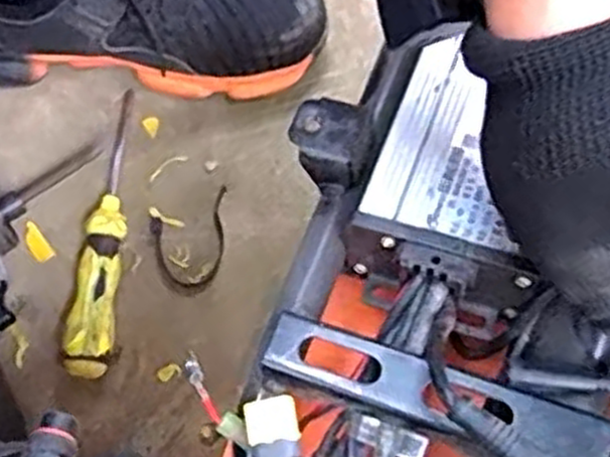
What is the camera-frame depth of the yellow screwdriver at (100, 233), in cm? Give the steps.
Edges: (125, 92), (95, 379)
Physical size across the line of sight ≈ 19.5 cm
Apparent size = √((125 - 95)² + (379 - 92)²) = 289 px
Focal length ≈ 800 px
Distance from the camera = focal length × physical size / apparent size = 800 × 19.5 / 289 = 54.0 cm
